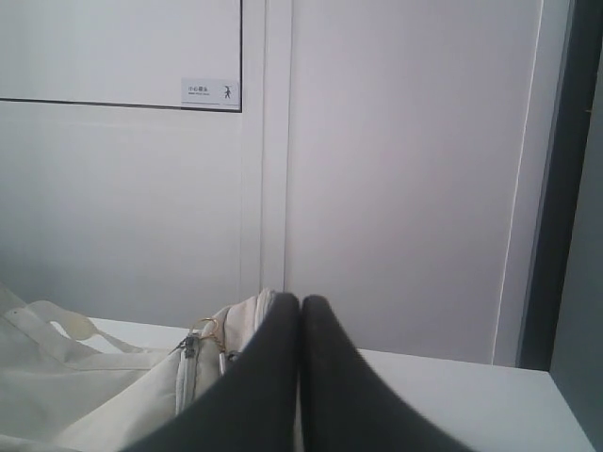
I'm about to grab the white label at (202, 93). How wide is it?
Looks like 6.8 cm.

